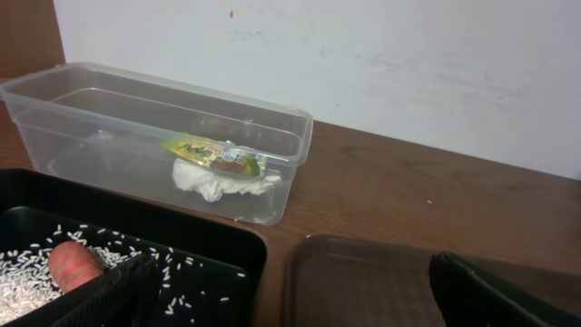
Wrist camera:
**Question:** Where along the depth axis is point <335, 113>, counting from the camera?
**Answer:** 59.9 centimeters

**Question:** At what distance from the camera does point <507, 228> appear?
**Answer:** 41.9 centimeters

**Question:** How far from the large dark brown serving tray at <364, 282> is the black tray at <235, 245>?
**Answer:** 13.2 centimeters

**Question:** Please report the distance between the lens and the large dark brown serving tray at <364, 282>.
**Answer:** 29.1 centimeters

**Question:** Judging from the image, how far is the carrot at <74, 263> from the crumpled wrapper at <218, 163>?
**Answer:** 13.6 centimeters

